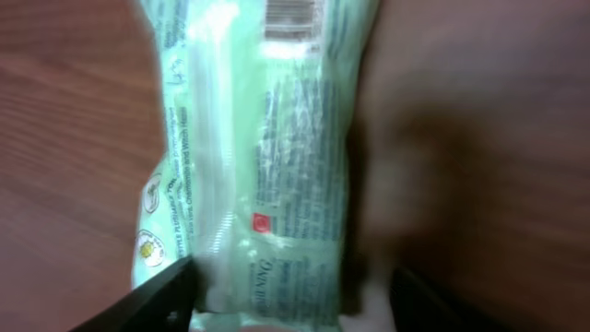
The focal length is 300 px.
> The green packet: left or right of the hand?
left
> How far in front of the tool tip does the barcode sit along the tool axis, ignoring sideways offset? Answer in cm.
1.2 centimeters
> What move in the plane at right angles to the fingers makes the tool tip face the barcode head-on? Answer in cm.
right 0.0 centimeters and up 7.2 centimeters
